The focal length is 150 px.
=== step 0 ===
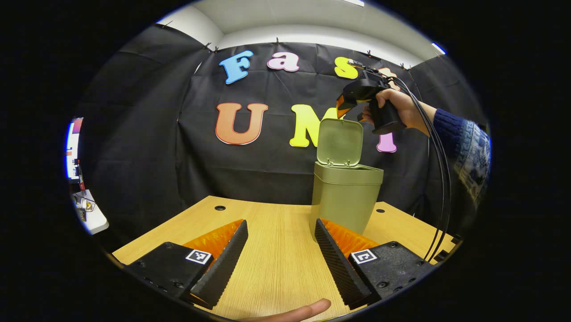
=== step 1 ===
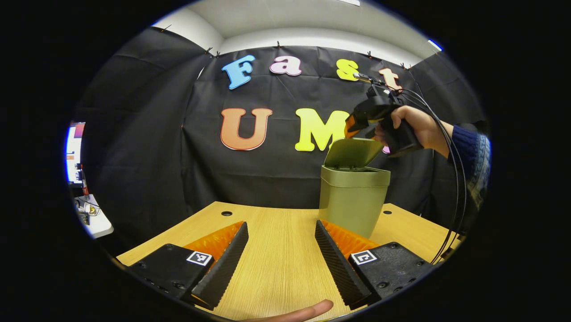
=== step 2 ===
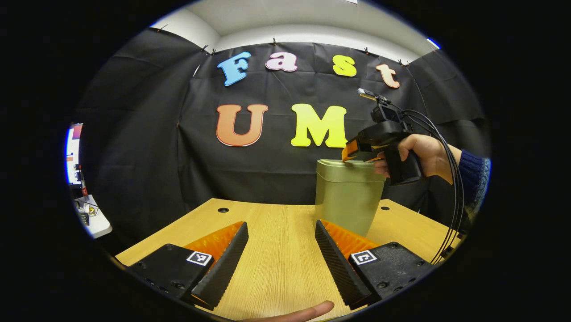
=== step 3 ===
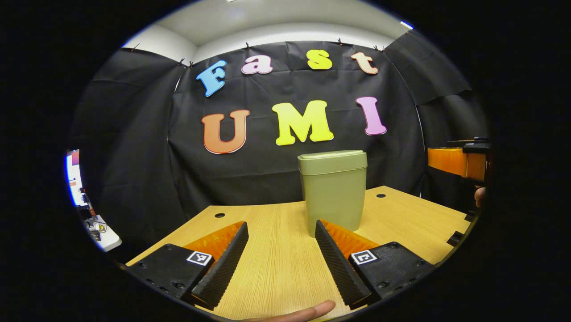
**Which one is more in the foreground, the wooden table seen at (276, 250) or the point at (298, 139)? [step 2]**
The wooden table seen at (276, 250)

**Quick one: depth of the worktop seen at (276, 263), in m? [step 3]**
0.276 metres

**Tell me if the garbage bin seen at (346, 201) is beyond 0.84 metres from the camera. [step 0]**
No

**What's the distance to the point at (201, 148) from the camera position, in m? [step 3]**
0.733 metres

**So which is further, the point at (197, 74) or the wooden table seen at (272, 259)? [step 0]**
The point at (197, 74)

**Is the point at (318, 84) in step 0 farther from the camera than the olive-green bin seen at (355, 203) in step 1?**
Yes

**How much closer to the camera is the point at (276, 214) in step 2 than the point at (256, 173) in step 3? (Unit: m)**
0.184 metres

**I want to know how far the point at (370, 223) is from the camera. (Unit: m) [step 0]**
0.469 metres

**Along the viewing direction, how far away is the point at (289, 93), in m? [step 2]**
0.748 metres

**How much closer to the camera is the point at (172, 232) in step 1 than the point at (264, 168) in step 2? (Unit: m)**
0.434 metres

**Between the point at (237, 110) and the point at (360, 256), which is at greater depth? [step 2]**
The point at (237, 110)

